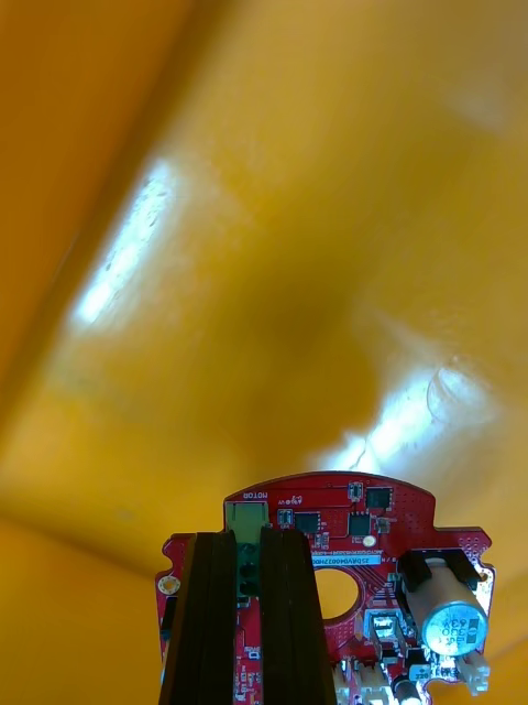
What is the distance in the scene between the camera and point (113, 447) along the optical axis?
0.156 metres

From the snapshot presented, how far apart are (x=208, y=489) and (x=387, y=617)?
74 millimetres

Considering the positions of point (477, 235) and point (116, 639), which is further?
point (116, 639)

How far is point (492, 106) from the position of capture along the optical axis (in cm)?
10.8

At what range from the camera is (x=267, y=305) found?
131 mm

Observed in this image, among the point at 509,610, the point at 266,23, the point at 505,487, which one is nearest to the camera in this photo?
the point at 266,23

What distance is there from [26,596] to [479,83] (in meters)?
0.227

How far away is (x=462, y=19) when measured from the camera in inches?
3.93

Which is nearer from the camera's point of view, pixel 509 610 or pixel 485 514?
pixel 485 514

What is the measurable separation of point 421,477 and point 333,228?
10.3 centimetres

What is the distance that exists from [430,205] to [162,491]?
0.135 m

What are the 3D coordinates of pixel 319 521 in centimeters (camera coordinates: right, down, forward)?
(1.8, 4.8, 11.6)

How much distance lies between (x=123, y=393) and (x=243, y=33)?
108 mm

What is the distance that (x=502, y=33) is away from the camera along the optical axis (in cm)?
10.1

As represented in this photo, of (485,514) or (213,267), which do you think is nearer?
(213,267)

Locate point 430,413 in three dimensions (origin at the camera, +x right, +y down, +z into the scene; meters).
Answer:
(0.062, 0.025, 0.151)

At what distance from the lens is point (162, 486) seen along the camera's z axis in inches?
6.48

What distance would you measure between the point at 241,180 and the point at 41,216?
5.6 centimetres

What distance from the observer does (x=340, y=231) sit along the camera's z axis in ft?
0.400

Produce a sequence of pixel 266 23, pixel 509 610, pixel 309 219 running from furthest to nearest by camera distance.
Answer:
pixel 509 610 → pixel 309 219 → pixel 266 23

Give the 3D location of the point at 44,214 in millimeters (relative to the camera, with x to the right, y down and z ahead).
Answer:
(-57, -35, 118)

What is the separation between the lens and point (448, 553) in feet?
0.380

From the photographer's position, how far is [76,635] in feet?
0.545
